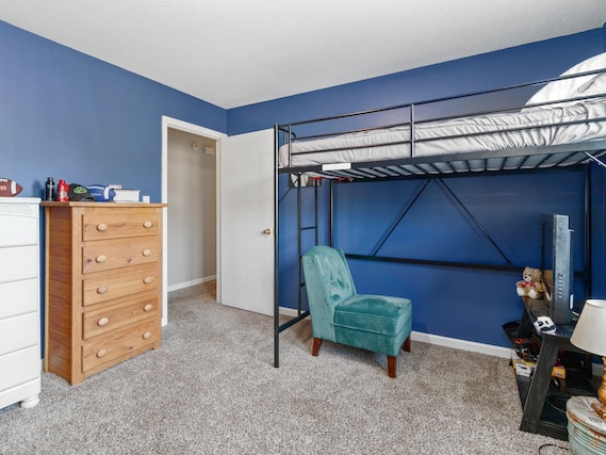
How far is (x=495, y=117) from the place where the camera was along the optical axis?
61.2 inches

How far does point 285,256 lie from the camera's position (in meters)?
3.44

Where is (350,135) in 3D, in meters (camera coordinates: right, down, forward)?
(0.30, -0.57, 1.96)

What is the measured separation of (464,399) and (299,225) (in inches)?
72.1

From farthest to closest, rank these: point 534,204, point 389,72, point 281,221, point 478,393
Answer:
point 281,221
point 389,72
point 534,204
point 478,393

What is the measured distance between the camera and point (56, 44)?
2332 millimetres

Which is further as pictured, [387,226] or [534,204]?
[387,226]

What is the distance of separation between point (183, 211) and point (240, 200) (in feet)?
5.06

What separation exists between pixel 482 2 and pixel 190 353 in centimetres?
313

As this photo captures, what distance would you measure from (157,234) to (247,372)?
1.28 metres

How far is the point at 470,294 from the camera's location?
8.50 feet

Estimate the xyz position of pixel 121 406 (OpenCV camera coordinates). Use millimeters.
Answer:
(-1037, 1024, 1785)

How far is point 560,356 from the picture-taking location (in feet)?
7.21

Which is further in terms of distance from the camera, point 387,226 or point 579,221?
point 387,226

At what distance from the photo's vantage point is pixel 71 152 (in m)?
2.43

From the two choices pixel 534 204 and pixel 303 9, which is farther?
pixel 534 204

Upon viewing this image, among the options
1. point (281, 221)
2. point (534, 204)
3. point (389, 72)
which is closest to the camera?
point (534, 204)

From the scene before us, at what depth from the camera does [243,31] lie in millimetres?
2182

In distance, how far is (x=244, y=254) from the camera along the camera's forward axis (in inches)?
141

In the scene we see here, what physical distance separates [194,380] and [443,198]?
2344 millimetres

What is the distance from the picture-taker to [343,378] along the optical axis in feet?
6.93

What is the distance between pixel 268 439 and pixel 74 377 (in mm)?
1373

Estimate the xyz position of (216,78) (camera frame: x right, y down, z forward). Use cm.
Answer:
(-82, -141, 296)
